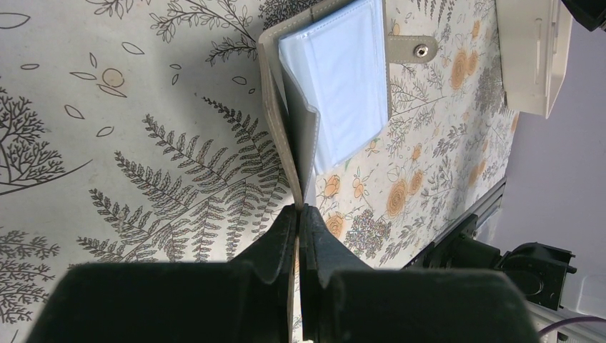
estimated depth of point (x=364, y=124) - 20.1 centimetres.
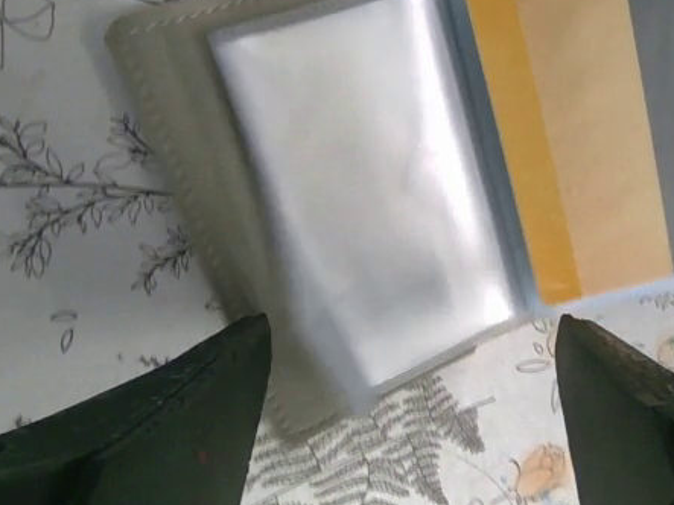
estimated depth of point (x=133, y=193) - 14.8 centimetres.
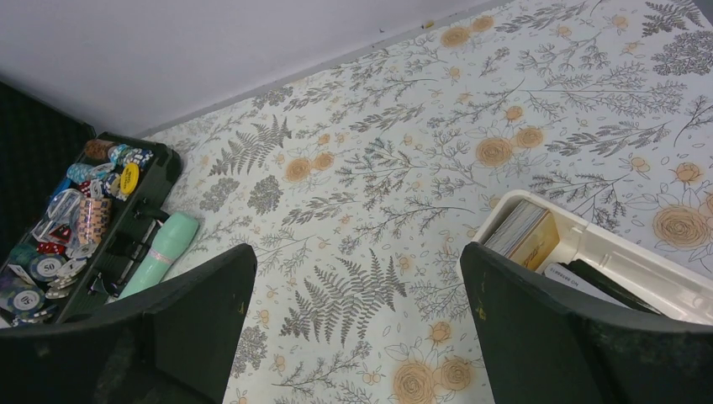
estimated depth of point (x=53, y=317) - 51.7 centimetres.
